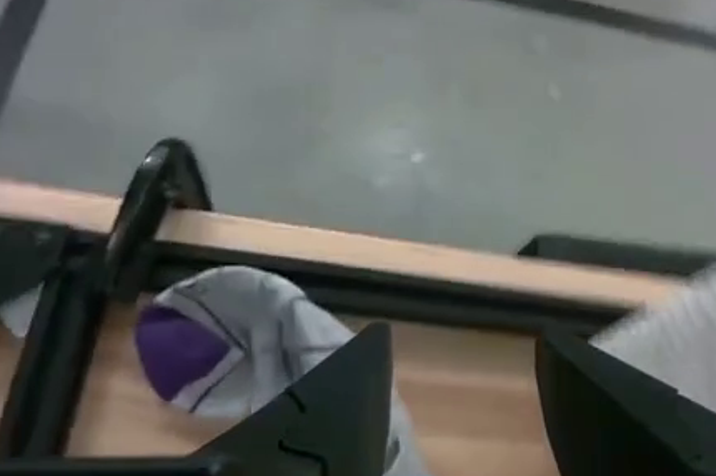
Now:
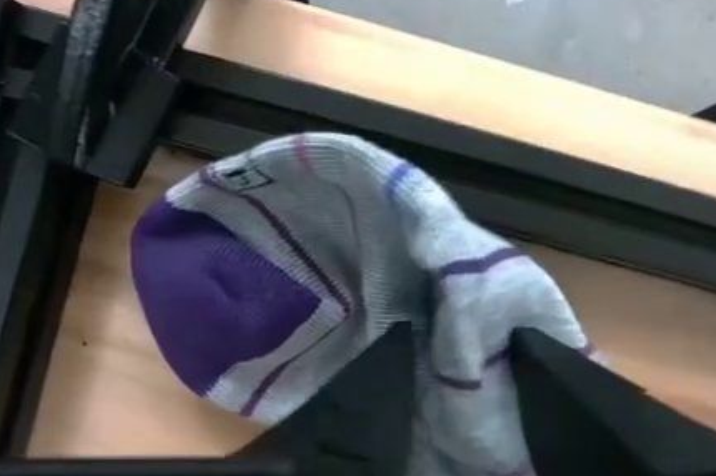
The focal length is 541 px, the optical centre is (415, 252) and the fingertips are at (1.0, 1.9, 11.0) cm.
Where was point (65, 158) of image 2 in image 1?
[102, 290]
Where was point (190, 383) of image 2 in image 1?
[163, 396]
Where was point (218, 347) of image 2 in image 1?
[182, 374]
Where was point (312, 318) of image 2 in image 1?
[226, 357]
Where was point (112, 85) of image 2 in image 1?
[126, 256]
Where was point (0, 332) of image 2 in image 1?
[62, 382]
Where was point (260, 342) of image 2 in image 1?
[204, 370]
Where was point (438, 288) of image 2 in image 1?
[290, 338]
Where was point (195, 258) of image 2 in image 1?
[169, 330]
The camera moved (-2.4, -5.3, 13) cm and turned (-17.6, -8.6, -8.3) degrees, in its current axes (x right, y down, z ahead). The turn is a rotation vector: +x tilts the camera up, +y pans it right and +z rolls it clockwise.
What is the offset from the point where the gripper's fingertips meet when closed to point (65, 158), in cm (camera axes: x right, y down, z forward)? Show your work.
Match in image 1: (102, 290)
Lens distortion: small
With the camera's turn undone = (102, 290) rotated by (17.6, 8.6, 8.3) degrees = (203, 86)
Parallax in x = 203 - 65 = 138 px
Pixels from centre = 203 - 415 = -212 px
Depth = (focal length * move right - pixels from centre * move ahead) / parallax = (541 * (-2.4) - (-212) * 13) / 138 = (-1298.4 - (-2756)) / 138 = 1457.6 / 138 = 10.6 cm
Right of the camera = (x - centre x) * depth / focal length = (65 - 415) * 10.6 / 541 = -6.9 cm
Down from the camera = (y - centre y) * depth / focal length = (158 - 252) * 10.6 / 541 = -1.8 cm
Offset = (right, down, depth) - fingertips = (-6.9, -1.8, 10.6) - (1.0, 1.9, 11.0) = (-7.9, -3.7, -0.4) cm
Between the fingers? no
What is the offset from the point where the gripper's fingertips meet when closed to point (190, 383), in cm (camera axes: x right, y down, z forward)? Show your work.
Match in image 1: (163, 396)
Lens distortion: small
With the camera's turn undone = (163, 396) rotated by (17.6, 8.6, 8.3) degrees = (256, 195)
Parallax in y = 195 - 383 = -188 px
Pixels from centre = 195 - 252 = -57 px
Depth = (focal length * move down - pixels from centre * move ahead) / parallax = (541 * (-5.3) - (-57) * 13) / (-188) = (-2867.3 - (-741)) / (-188) = -2126.3 / (-188) = 11.3 cm
Right of the camera = (x - centre x) * depth / focal length = (190 - 415) * 11.3 / 541 = -4.7 cm
Down from the camera = (y - centre y) * depth / focal length = (383 - 252) * 11.3 / 541 = 2.7 cm
Offset = (right, down, depth) - fingertips = (-4.7, 2.7, 11.3) - (1.0, 1.9, 11.0) = (-5.7, 0.8, 0.3) cm
Between the fingers? no
